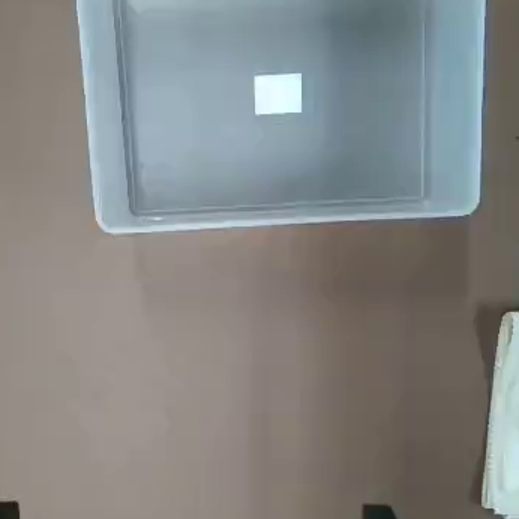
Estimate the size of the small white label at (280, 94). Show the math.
Physical size ≈ 4.5 cm
Edge pixels: (255, 94), (302, 94)
Size in pixels = 302 − 255 = 47 px
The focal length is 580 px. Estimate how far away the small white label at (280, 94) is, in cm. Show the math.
Distance = focal length × physical size ÷ size in pixels = 580 × 4.5 ÷ 47 = 55.5 cm
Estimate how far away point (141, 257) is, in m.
0.593
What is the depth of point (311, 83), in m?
0.562
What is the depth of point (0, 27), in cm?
55.4
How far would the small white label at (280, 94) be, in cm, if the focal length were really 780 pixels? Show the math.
Distance = focal length × physical size ÷ size in pixels = 780 × 4.5 ÷ 47 = 74.7 cm
